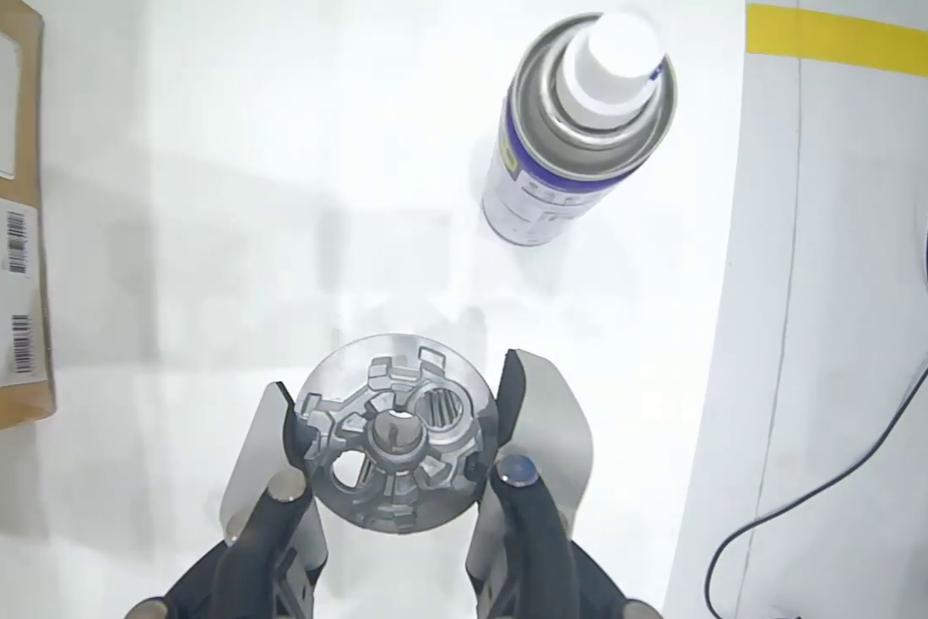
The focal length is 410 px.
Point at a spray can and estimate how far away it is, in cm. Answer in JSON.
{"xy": [578, 138], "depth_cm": 10.2}
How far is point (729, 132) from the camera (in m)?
0.183
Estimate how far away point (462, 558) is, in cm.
23.0
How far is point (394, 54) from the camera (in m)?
0.195
